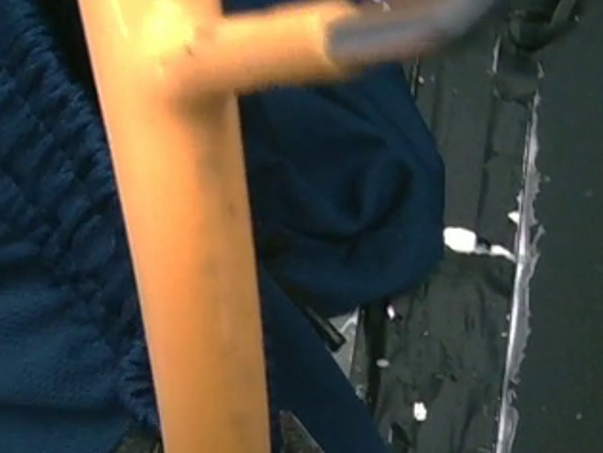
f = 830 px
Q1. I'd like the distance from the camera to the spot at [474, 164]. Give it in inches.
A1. 17.3

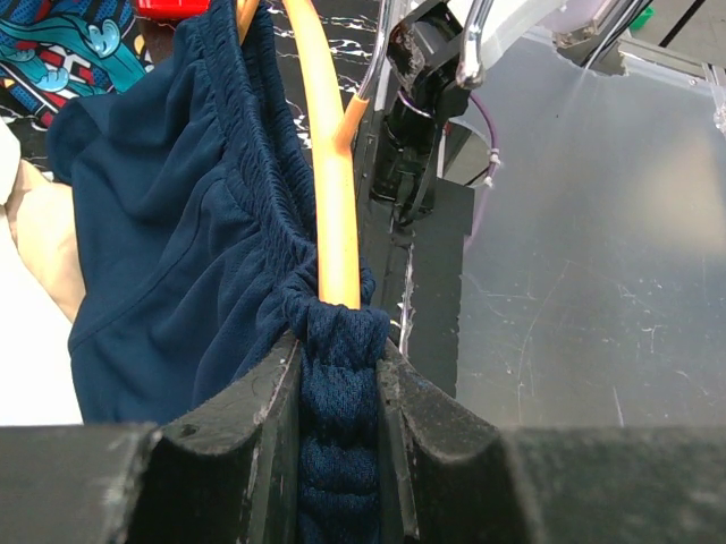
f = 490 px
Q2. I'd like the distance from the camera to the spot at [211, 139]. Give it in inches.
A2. 8.3

